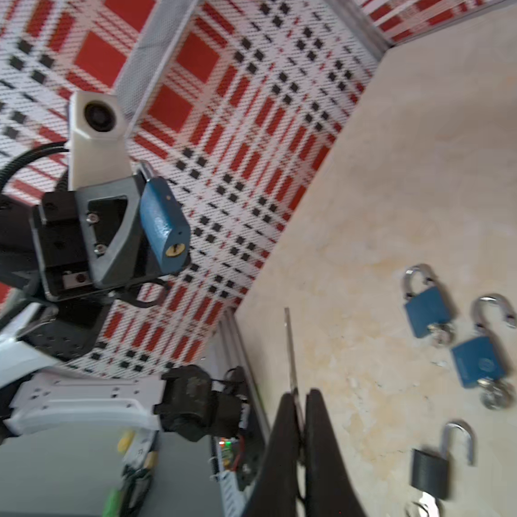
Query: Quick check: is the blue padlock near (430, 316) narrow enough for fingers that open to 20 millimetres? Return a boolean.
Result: false
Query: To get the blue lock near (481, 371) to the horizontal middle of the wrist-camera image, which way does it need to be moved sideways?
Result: left
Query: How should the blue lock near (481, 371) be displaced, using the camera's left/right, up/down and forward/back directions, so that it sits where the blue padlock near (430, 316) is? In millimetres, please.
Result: left by 18 millimetres / up by 31 millimetres / forward by 59 millimetres
